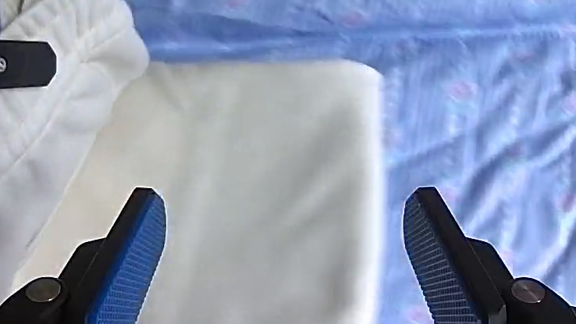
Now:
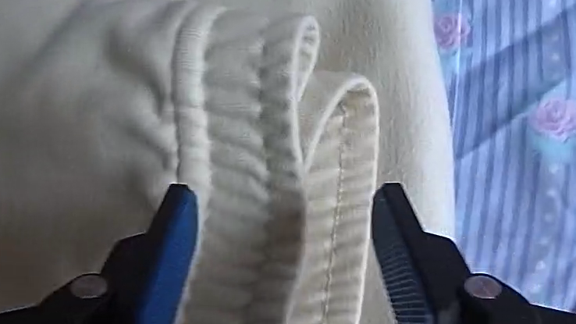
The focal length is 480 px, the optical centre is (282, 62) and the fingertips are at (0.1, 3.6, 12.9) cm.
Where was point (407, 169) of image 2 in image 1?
[354, 220]
